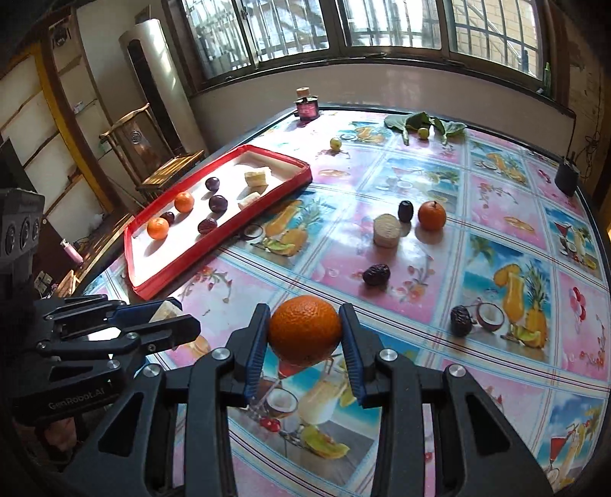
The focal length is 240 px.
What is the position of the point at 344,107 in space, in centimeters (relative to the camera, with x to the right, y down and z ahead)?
(11.5, -39.8, 55.5)

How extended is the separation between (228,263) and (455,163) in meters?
0.378

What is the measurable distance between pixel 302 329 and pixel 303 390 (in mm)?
95

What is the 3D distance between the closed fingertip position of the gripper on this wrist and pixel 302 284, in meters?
0.095

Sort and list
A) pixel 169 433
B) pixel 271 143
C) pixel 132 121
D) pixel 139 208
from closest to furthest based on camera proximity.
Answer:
pixel 169 433, pixel 271 143, pixel 132 121, pixel 139 208

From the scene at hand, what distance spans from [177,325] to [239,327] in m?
0.081

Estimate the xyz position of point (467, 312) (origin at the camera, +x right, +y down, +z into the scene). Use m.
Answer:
(0.131, 0.049, 0.149)

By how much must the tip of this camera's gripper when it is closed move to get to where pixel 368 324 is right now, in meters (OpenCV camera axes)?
(0.053, 0.023, 0.055)

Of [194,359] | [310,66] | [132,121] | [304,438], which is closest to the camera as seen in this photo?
[304,438]

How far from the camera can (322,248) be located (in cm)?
24.8

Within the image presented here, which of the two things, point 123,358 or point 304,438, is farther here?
point 304,438

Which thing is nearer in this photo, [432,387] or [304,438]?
[432,387]

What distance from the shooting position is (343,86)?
1029 mm

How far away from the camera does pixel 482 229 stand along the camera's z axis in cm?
21.6

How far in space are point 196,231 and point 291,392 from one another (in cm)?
25.4

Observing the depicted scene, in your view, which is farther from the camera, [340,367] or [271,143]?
[271,143]

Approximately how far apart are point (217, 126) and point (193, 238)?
5.839 feet

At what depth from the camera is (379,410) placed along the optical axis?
0.136m

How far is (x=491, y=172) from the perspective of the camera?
10.94 inches

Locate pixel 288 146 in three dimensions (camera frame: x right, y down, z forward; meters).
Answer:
(-0.029, -0.215, 0.444)

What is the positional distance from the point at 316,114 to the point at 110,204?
6.191 ft

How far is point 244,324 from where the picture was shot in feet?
0.679

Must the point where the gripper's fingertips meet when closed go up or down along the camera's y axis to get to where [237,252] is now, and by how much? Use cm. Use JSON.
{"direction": "up", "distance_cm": 3.5}

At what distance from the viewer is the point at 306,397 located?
0.504 ft

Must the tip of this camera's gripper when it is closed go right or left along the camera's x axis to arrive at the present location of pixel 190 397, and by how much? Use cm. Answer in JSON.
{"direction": "left", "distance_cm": 3.4}

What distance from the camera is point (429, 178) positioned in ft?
0.959

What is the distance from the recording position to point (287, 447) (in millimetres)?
125
